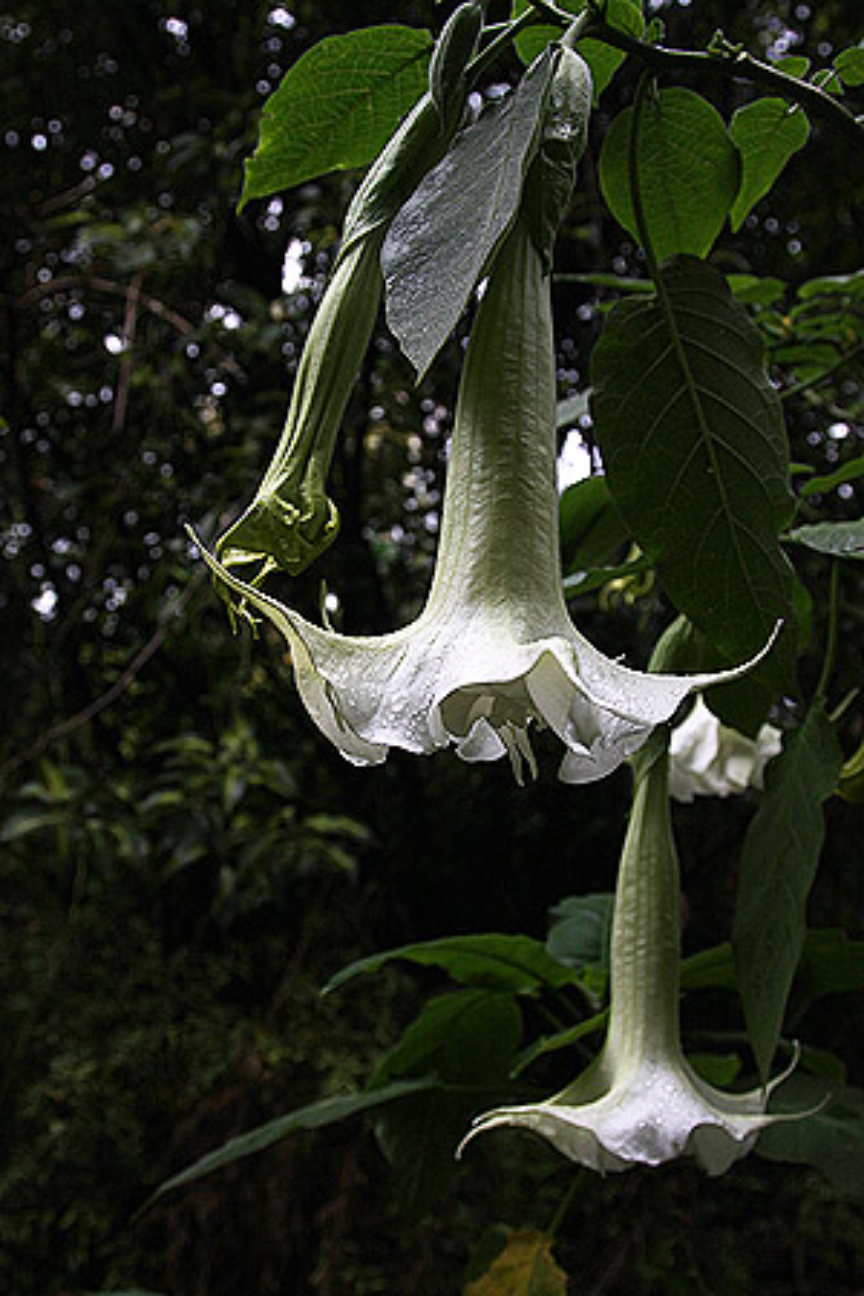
Measured across, the ribbed flower tube at (643,1035) comes to 143 millimetres.
The white angel's trumpet flower at (488,586) has a width of 191 millimetres.
The longest measurement of the flared petal rim at (473,686) is around 183 millimetres.
Of the large green leaf at (698,453) and the green calyx at (557,151), the lower depth value goes to the green calyx.
